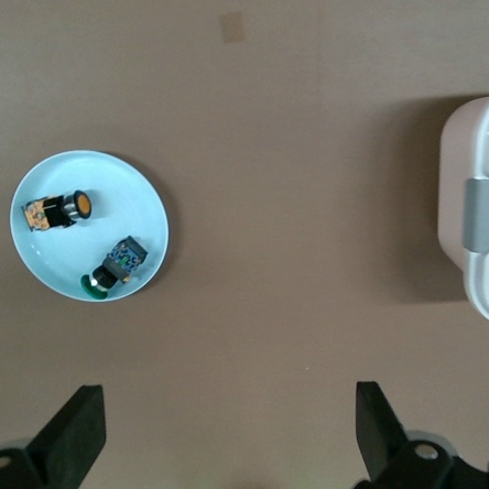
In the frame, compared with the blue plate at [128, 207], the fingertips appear lower.
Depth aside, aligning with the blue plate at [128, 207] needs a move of 14.9 cm left and 5.8 cm up.
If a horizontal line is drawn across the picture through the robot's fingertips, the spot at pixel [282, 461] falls below it.
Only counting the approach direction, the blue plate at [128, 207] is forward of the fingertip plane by 35.5 cm.
